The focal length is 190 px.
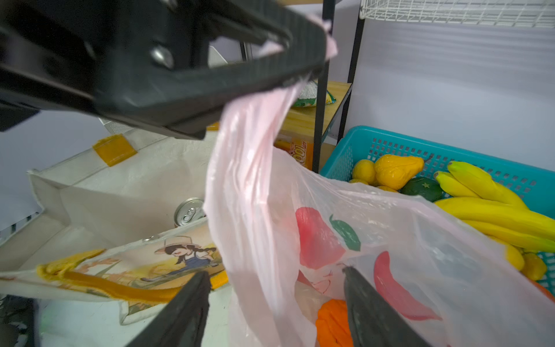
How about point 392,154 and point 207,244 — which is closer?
point 207,244

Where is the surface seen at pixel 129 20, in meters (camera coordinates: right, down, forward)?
(-0.052, -0.050, 0.070)

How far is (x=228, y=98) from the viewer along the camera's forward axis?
78mm

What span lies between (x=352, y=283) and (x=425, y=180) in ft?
1.274

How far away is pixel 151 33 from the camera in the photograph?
7.1 cm

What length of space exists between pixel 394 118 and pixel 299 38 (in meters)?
0.481

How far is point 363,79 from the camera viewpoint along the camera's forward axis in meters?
0.471

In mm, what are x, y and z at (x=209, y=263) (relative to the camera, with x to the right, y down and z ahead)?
(-100, 138, 301)

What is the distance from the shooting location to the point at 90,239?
243mm

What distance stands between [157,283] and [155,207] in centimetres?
11.2

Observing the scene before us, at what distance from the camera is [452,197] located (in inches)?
13.35

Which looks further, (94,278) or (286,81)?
(94,278)

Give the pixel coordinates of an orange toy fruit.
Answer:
(330, 321)

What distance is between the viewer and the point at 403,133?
0.463 meters

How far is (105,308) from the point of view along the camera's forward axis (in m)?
0.334

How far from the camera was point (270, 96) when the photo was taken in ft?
0.263

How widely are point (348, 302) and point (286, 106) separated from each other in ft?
0.282

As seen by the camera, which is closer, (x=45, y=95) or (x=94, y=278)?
(x=45, y=95)
